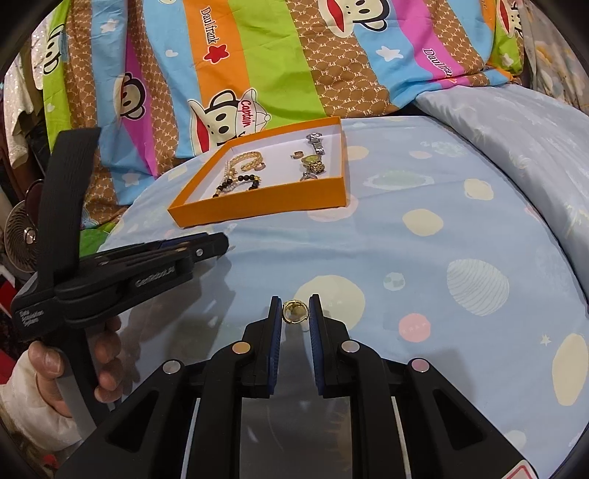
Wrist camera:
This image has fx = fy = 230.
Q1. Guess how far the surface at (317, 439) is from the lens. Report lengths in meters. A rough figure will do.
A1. About 0.09 meters.

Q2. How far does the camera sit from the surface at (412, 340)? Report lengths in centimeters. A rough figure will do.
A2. Close to 11 centimeters.

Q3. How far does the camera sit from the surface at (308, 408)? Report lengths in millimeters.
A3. The surface at (308, 408) sits about 102 millimeters away.

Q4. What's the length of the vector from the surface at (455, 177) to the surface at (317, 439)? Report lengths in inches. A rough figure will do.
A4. About 10 inches, straight-line.

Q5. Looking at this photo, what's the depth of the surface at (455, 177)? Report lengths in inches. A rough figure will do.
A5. It's about 7 inches away.

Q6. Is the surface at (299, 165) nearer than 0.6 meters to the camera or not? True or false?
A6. True.

